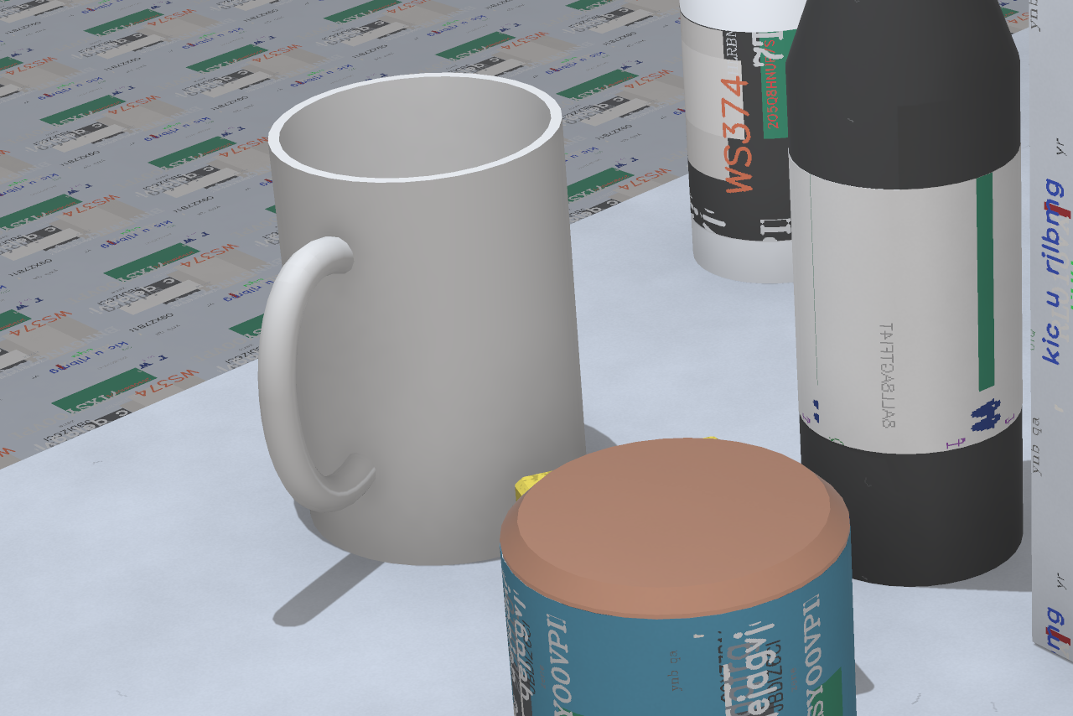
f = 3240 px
please estimate depth for point 30,206
I need it in centimetres. Number only.

306.7

depth of the mug at pixel 420,312
I need it in centimetres. Number only.

86.1

Depth check: which is nearer the camera, point 835,90 or point 775,336?

point 835,90

Which is further into the scene, point 103,407 or point 1065,491?

point 103,407

I'd like the distance from the camera to point 947,159. I need it in centimetres. Number only.

81.4

In this picture, how far from the camera is point 997,564 in centimetres? Number only.

87.2

